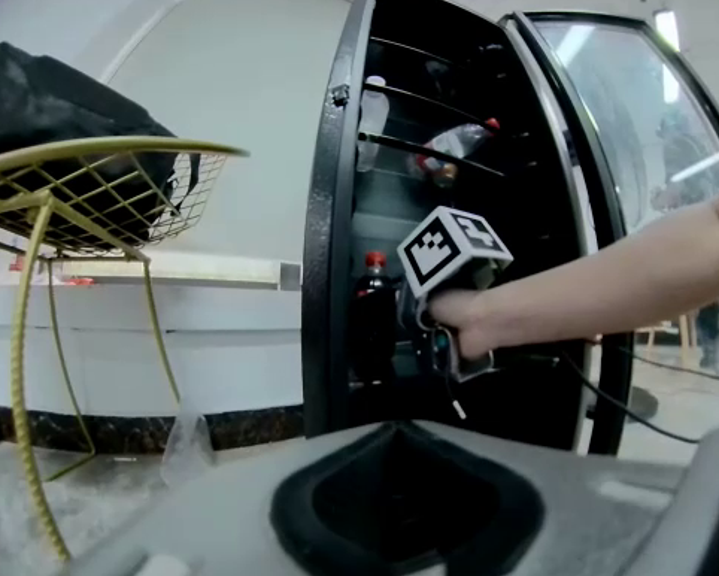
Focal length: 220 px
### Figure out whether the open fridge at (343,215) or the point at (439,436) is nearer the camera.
point at (439,436)

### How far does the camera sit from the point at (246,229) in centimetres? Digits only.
70.7

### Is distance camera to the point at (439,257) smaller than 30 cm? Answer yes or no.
yes

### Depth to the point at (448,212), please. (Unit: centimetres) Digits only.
19.6

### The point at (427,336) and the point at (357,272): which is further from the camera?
point at (357,272)

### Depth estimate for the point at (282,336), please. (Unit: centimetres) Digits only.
53.1

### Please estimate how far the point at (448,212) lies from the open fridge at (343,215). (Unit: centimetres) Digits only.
9.7

